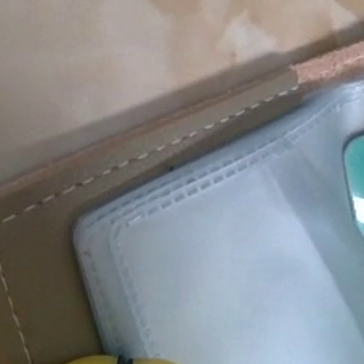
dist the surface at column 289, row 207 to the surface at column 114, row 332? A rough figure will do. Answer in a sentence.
It's about 35 mm.
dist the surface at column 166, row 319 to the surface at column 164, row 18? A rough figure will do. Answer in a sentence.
It's about 44 mm.
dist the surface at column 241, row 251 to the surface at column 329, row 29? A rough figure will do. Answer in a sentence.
It's about 41 mm.
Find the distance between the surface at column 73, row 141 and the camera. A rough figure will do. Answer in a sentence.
The camera is 85 mm from the surface at column 73, row 141.
